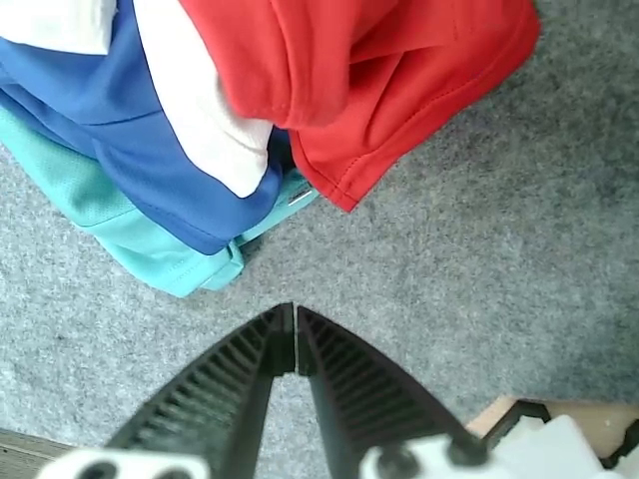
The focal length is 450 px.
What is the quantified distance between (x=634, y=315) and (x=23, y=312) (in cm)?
35.8

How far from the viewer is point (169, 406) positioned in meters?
0.090

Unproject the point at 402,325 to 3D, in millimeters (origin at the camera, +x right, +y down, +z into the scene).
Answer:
(45, 46, 241)

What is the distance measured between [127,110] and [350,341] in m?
0.128

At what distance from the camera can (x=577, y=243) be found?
215 millimetres

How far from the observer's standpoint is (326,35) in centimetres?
10.9

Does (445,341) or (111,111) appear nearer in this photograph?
(111,111)

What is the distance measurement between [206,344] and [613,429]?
22.4 cm

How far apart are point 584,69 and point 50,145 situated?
24.0cm

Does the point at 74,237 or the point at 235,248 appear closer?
the point at 235,248

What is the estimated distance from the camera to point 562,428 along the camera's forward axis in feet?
0.634

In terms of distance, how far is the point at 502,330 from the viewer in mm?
227

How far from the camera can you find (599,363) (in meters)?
0.220

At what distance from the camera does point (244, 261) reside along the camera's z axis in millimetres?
258

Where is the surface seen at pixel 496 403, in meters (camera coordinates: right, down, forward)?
(0.092, 0.084, 0.232)

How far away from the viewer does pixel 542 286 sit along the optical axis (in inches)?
8.67

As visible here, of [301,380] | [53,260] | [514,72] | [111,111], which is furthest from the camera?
[53,260]

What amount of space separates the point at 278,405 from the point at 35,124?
0.193 m

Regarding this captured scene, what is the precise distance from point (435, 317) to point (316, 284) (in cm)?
6.6

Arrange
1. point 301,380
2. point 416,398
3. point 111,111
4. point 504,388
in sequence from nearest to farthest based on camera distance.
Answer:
point 416,398 → point 111,111 → point 504,388 → point 301,380

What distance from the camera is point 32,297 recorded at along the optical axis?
29.8 cm

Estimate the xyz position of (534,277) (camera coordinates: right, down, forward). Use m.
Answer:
(0.106, 0.018, 0.221)

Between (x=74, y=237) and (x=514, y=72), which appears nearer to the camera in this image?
(x=514, y=72)
